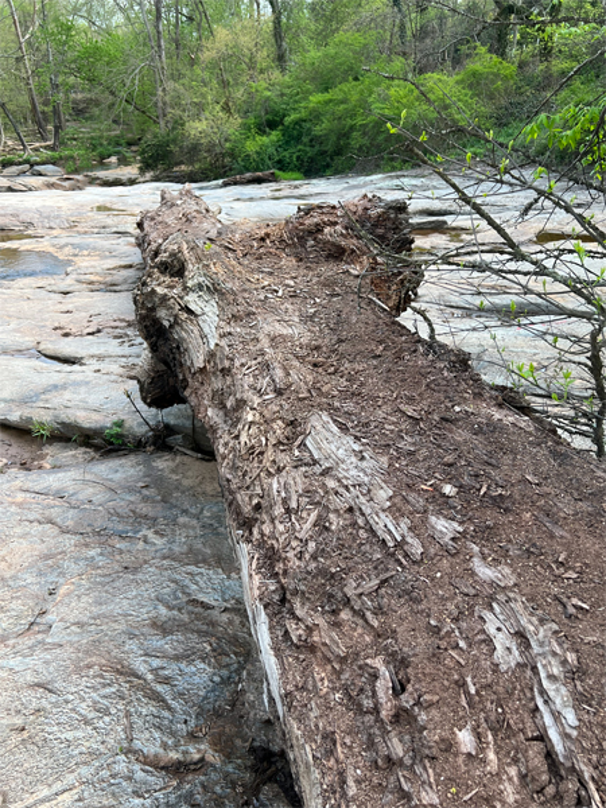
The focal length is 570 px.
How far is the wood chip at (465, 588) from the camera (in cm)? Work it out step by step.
Edge pixels: (452, 579), (475, 596)
Real size: about 7.2 cm
Size in the image = sqrt((475 - 452)^2 + (596 - 579)^2) = 29 px
Distance from the camera = focal length * real size / size in the image = 570 * 7.2 / 29 = 141.5 cm
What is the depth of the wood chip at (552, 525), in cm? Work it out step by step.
Edge pixels: (535, 512), (567, 539)
Real size: about 11.6 cm
Size in the image = sqrt((567 - 535)^2 + (539 - 512)^2) = 42 px
Distance from the camera = focal length * real size / size in the image = 570 * 11.6 / 42 = 157.4 cm
